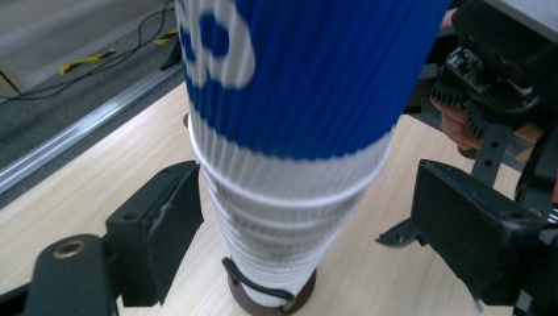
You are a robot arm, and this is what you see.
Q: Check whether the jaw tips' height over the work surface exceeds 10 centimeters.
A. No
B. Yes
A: B
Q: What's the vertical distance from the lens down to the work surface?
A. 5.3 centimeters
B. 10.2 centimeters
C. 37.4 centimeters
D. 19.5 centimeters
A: C
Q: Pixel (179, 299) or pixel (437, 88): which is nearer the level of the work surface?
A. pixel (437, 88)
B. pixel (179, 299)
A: B
